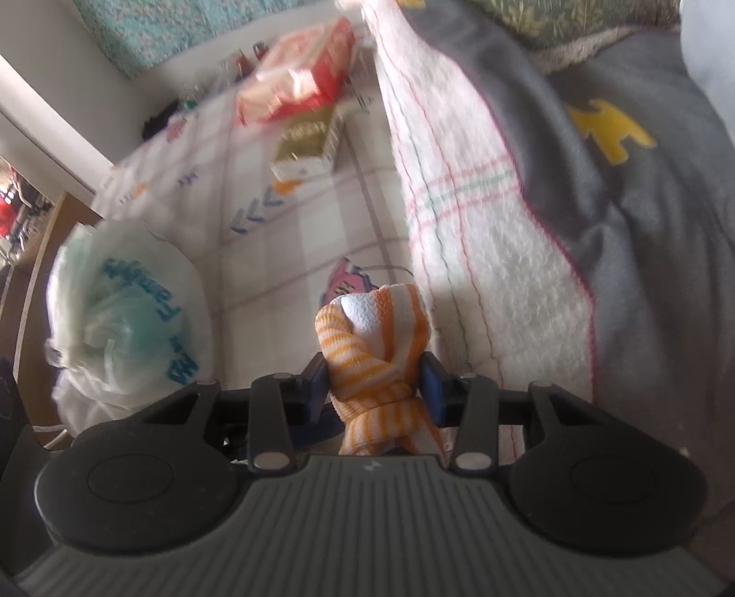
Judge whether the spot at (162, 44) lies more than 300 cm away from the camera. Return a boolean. False
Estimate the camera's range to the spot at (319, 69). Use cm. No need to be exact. 33 cm
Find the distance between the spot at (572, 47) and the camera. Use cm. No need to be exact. 23 cm
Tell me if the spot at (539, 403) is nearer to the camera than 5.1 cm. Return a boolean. False
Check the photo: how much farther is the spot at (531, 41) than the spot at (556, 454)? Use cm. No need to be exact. 19 cm
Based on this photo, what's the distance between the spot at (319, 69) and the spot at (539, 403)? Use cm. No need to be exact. 39 cm
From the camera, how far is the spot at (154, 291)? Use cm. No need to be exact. 24 cm
